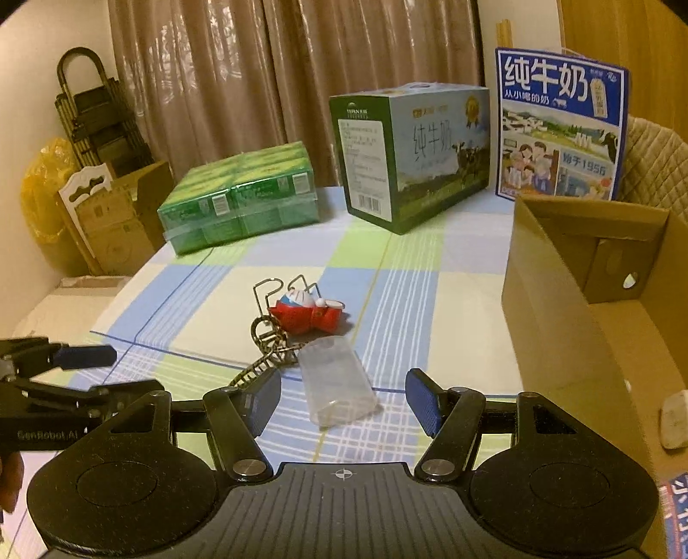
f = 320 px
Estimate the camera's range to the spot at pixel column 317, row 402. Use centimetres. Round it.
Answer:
27
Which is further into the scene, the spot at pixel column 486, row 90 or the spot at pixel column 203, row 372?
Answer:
spot at pixel column 486, row 90
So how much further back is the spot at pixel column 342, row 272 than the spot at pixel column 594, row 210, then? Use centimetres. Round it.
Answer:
18
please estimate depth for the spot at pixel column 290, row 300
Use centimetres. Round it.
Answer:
31
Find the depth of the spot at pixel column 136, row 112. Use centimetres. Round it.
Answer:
139
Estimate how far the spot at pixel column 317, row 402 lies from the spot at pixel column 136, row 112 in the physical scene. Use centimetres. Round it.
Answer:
204
